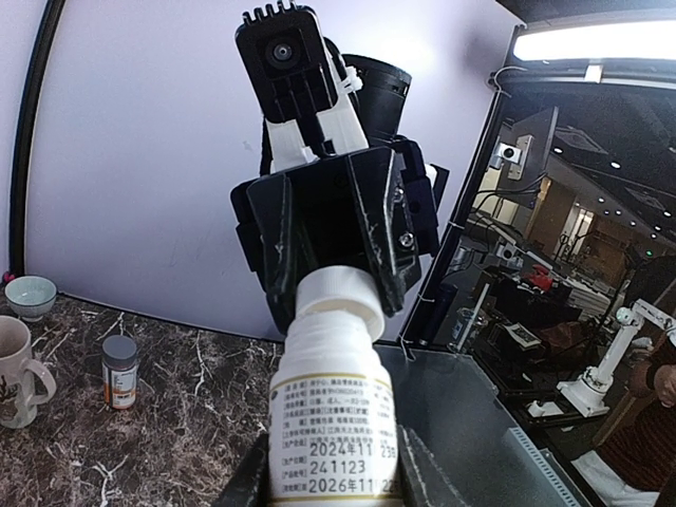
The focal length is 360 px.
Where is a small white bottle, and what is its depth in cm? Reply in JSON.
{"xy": [334, 454], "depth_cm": 6.7}
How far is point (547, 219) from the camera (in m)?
3.926
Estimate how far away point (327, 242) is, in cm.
18.3
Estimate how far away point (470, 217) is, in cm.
84.3
